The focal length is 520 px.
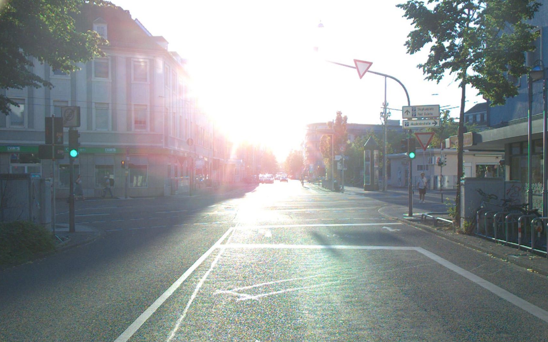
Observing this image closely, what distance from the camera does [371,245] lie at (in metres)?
12.0

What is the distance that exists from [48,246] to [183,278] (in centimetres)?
507

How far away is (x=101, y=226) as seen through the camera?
58.9 feet

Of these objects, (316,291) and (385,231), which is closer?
(316,291)

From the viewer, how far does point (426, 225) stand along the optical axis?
16470 mm

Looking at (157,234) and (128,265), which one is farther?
(157,234)

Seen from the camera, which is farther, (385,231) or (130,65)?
(130,65)

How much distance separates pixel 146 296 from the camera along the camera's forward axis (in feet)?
22.5

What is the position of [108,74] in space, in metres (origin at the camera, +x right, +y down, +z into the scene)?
(-12.94, -7.21, 41.34)

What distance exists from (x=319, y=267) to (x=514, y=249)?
4.67 meters

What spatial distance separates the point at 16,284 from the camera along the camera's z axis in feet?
26.7

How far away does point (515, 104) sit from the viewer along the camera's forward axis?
21713 millimetres

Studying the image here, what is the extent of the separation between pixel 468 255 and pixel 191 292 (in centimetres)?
628

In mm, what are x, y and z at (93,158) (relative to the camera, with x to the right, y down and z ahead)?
(-13879, -922, 40645)

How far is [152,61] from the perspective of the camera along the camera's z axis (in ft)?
140

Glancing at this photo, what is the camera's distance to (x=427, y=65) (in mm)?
16081

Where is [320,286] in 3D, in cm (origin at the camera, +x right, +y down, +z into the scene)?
(65, 156, 729)

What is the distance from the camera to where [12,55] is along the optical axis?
436 inches

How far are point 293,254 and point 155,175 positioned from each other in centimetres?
3370

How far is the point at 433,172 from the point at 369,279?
48.4m

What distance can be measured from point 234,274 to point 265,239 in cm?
462

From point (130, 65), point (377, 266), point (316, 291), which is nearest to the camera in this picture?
point (316, 291)

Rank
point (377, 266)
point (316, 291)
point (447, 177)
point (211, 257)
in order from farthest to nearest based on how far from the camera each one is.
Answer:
point (447, 177) > point (211, 257) > point (377, 266) > point (316, 291)
